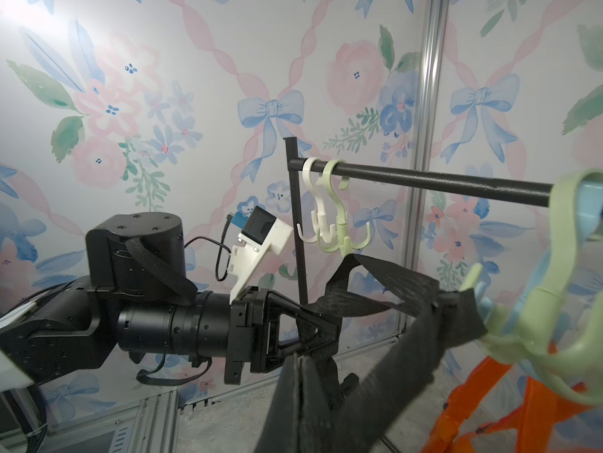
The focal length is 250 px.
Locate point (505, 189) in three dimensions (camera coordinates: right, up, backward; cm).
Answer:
(14.1, 2.4, -17.3)

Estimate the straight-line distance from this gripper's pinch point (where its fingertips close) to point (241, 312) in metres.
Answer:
0.134

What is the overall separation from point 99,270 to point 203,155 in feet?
1.173

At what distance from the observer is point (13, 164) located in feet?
1.494

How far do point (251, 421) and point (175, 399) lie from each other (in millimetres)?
219

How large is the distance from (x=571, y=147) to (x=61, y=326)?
0.703m

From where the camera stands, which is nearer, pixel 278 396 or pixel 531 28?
pixel 278 396

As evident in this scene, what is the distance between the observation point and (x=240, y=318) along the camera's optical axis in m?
0.217

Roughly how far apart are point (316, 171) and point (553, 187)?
0.214m

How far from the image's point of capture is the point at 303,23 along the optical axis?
1.659 ft

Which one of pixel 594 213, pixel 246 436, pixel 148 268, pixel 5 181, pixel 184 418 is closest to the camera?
pixel 594 213

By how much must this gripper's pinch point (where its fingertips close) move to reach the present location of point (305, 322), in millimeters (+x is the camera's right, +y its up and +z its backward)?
(3, -39, -159)

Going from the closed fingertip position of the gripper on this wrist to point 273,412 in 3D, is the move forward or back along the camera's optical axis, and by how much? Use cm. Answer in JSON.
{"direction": "back", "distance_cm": 2.8}

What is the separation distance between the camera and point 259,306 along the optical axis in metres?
0.224

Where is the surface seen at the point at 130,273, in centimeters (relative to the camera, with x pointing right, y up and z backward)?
(-14.0, -3.6, -20.8)

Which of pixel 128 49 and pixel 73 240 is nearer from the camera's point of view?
pixel 128 49

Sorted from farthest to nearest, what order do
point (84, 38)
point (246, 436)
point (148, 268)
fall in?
point (246, 436) → point (84, 38) → point (148, 268)

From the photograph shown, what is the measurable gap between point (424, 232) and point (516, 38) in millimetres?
437

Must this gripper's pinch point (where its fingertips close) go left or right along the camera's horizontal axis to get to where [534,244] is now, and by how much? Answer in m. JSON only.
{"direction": "right", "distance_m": 0.448}

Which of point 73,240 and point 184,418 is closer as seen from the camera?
point 73,240

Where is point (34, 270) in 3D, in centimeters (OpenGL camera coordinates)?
(-54.9, -8.4, -52.3)

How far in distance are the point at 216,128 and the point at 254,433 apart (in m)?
0.645

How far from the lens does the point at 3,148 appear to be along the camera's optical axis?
444 mm

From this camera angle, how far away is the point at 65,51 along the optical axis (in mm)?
419

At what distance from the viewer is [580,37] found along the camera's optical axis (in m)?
0.386

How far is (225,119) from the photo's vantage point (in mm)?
513

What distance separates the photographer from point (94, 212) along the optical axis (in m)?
0.512
